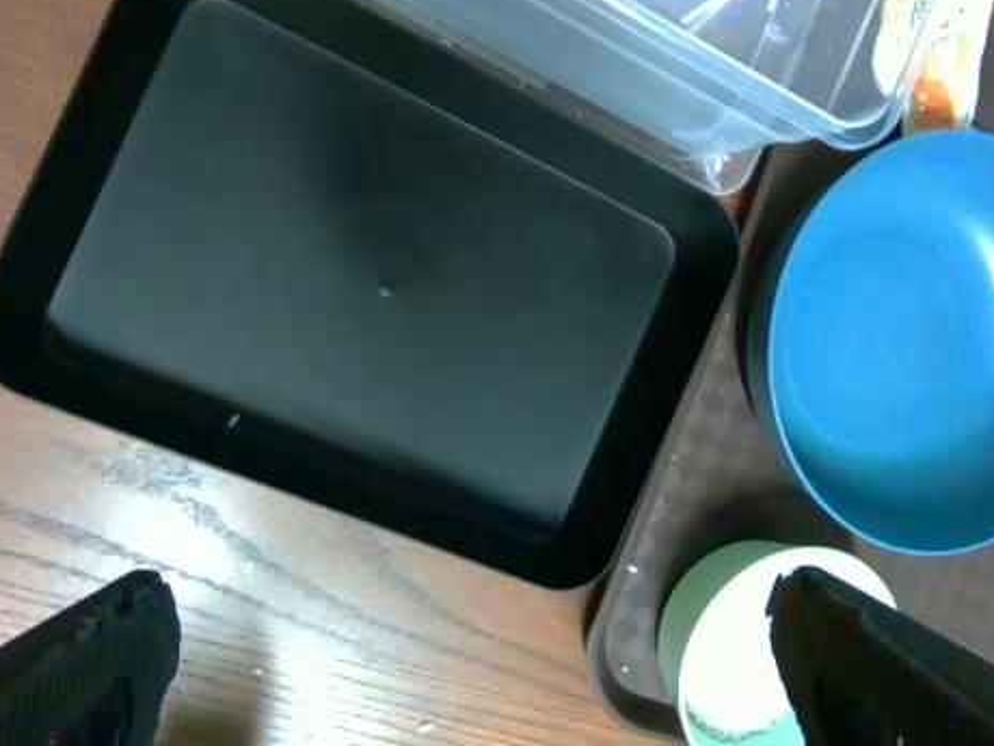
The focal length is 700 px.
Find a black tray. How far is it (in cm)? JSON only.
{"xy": [351, 280], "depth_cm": 31.5}
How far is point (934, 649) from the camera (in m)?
0.068
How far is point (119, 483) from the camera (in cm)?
30.1
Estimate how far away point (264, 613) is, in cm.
31.8
